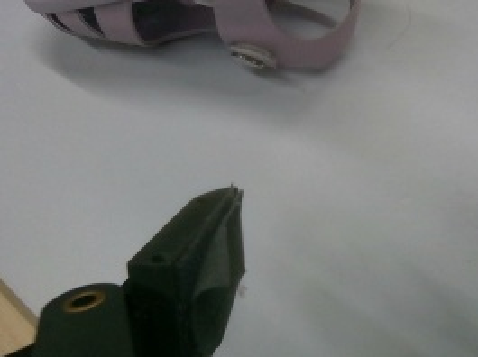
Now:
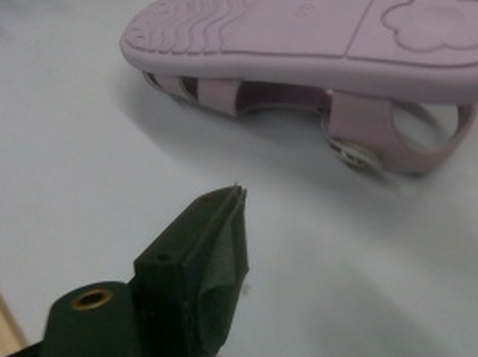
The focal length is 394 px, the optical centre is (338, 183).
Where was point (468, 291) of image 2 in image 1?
[366, 155]
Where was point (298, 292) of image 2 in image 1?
[213, 179]
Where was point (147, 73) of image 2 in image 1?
[49, 15]
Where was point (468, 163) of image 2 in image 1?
[368, 54]
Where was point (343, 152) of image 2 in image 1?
[240, 55]
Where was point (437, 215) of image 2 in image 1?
[338, 101]
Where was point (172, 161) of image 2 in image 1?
[93, 95]
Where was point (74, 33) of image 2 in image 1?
out of view
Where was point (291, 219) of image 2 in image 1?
[204, 124]
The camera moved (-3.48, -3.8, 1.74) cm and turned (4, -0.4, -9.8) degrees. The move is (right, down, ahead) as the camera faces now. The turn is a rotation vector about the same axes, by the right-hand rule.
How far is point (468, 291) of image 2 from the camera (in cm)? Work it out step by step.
Same point in image 1: (366, 155)
Lens distortion: small
Without the rotation = (366, 155) rotated by (-4, 0.4, 9.8) degrees = (371, 188)
Parallax in y = 188 - 291 = -103 px
Pixels from centre = 188 - 183 = 5 px
Depth = (focal length * move down - pixels from centre * move ahead) / parallax = (394 * (-3.8) - 5 * 1.74) / (-103) = (-1497.2 - 8.7) / (-103) = -1505.9 / (-103) = 14.6 cm
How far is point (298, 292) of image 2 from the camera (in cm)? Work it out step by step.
Same point in image 1: (213, 179)
Lens distortion: small
Without the rotation = (213, 179) rotated by (-4, 0.4, 9.8) degrees = (216, 185)
Parallax in y = 185 - 292 = -107 px
Pixels from centre = 185 - 183 = 2 px
Depth = (focal length * move down - pixels from centre * move ahead) / parallax = (394 * (-3.8) - 2 * 1.74) / (-107) = (-1497.2 - 3.48) / (-107) = -1500.68 / (-107) = 14.0 cm
